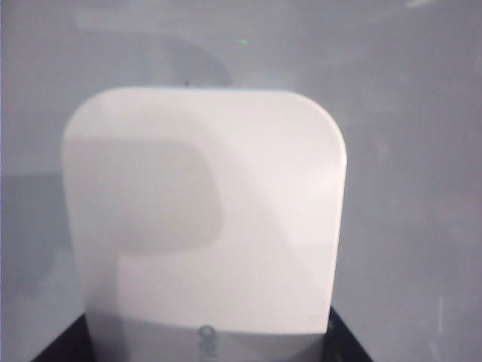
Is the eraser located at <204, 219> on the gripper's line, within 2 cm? No.
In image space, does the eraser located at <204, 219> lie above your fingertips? Yes.
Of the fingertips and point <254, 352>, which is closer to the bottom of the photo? Point <254, 352>.
